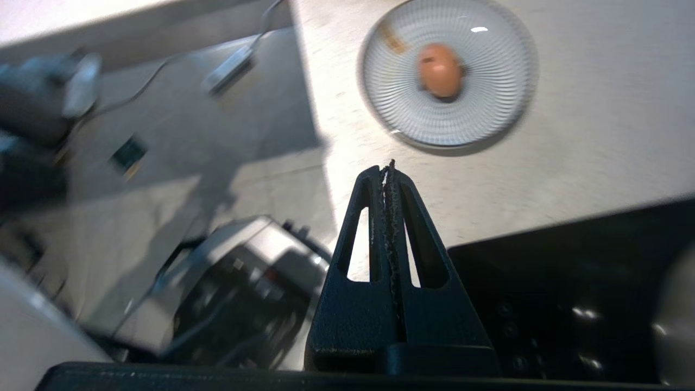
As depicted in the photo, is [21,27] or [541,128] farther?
[21,27]

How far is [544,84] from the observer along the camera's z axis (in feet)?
1.22

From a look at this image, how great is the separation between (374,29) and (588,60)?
23.2 cm

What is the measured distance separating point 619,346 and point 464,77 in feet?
0.98

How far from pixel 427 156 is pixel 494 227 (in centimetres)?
10.0

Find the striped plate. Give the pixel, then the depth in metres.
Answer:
(488, 109), 0.360 metres

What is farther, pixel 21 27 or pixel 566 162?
pixel 21 27

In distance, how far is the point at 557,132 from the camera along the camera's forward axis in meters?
0.36

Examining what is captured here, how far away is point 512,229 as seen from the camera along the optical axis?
0.35 meters

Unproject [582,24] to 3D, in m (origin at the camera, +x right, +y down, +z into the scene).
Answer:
(0.254, -0.188, 0.379)

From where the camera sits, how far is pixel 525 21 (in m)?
0.39

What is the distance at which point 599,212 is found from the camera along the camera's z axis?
1.123 ft

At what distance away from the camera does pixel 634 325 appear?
0.32 metres

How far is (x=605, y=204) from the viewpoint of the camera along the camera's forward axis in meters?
0.34

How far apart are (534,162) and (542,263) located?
0.335ft

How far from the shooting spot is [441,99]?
37.5 centimetres

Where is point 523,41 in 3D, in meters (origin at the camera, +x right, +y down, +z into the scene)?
(0.189, -0.169, 0.378)
